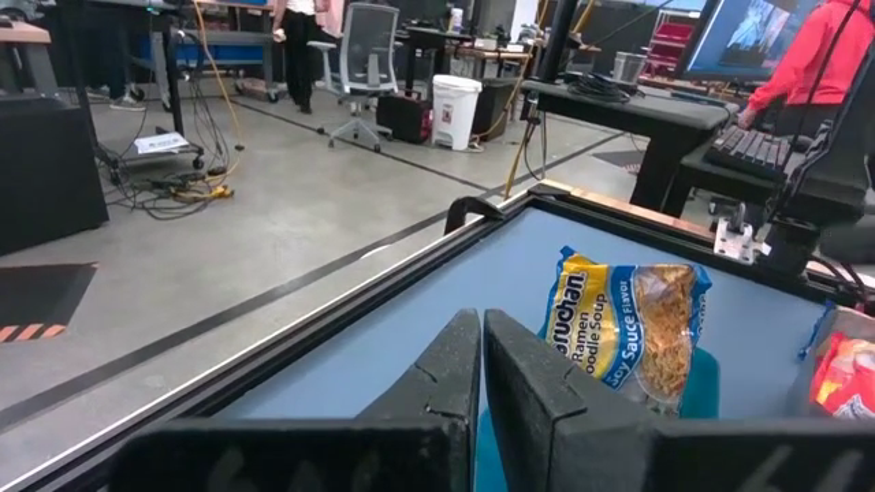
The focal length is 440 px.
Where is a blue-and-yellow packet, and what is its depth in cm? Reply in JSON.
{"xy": [624, 320], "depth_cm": 33.0}
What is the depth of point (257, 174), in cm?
302.5
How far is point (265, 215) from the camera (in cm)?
250.1
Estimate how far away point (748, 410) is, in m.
0.38
